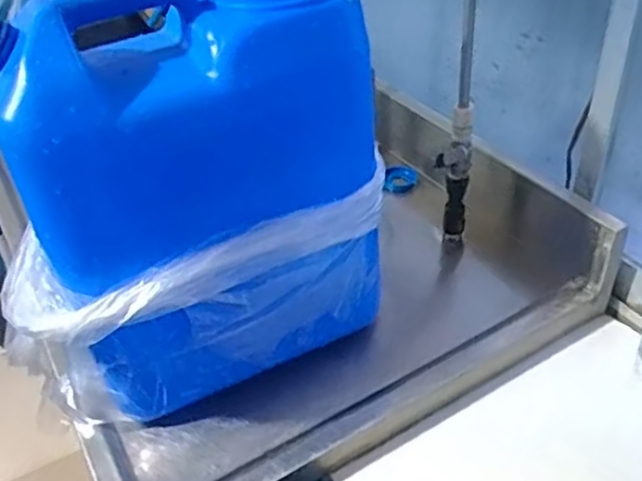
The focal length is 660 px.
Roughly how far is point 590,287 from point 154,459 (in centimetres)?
54.1

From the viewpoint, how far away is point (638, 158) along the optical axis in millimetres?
746

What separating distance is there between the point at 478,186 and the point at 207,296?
495 millimetres

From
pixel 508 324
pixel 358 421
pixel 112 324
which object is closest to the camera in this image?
pixel 112 324

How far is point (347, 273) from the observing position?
0.690 meters

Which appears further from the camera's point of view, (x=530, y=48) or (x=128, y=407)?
(x=530, y=48)

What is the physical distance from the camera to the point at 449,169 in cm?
83.6

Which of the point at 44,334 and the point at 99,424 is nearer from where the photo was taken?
the point at 44,334

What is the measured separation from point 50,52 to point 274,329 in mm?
334

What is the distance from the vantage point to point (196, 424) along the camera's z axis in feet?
2.309

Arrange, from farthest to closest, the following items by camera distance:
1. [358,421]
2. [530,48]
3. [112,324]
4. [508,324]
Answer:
[530,48] → [508,324] → [358,421] → [112,324]

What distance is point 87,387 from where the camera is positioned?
2.226 ft

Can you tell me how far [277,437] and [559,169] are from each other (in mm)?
521

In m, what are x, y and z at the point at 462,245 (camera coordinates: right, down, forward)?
(0.195, 0.007, 0.907)

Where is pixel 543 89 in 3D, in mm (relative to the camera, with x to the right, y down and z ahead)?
(297, -202, 881)

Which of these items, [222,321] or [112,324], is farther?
[222,321]

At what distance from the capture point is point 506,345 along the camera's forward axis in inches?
30.04

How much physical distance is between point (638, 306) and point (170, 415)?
57.7cm

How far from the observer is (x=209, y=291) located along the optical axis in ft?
1.936

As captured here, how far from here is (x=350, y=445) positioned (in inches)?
26.88

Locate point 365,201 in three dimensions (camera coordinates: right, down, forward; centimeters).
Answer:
(4.4, -3.8, 64.7)

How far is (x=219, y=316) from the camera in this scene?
0.622 m

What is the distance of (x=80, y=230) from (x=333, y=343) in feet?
1.108
